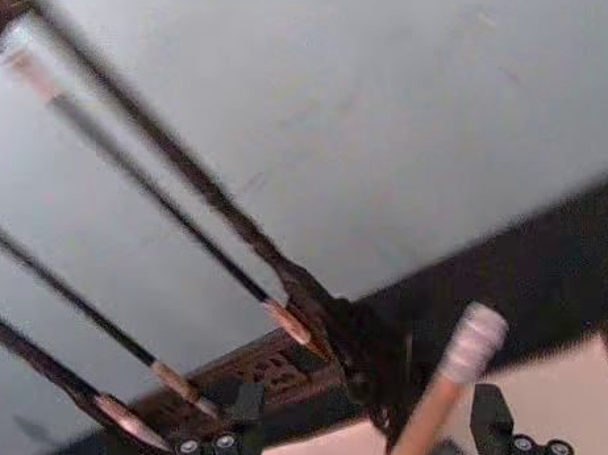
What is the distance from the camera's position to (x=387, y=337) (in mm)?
357

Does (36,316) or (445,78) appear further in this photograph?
(36,316)

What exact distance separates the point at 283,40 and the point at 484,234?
0.235m

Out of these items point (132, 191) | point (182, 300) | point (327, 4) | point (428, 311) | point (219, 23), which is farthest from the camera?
point (182, 300)

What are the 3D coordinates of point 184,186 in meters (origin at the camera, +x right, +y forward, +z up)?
(-0.110, 0.496, 0.039)

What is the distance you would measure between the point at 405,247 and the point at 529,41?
206mm

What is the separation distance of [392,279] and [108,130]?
296 mm

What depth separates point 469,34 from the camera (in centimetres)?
35.8

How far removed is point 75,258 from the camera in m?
0.588

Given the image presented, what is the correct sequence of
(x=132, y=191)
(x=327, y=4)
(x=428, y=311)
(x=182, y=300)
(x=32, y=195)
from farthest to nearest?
1. (x=182, y=300)
2. (x=32, y=195)
3. (x=132, y=191)
4. (x=428, y=311)
5. (x=327, y=4)

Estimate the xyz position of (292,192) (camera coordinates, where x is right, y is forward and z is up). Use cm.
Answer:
(-0.9, 47.2, 3.1)

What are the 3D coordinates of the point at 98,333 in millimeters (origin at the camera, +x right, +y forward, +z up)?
(-255, 664, -132)

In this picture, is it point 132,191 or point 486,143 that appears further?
point 132,191

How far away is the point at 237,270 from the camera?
30.2 cm

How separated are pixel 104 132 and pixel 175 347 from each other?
0.287m

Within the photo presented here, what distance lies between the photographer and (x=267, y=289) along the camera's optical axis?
1.816 ft

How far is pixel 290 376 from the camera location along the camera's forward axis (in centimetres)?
36.3

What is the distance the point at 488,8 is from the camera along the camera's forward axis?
34.6cm

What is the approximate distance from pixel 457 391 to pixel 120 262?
0.451 meters

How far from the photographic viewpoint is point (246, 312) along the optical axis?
58.1 centimetres

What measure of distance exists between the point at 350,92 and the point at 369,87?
0.050 feet

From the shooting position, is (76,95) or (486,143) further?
(76,95)

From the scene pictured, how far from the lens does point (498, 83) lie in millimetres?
373
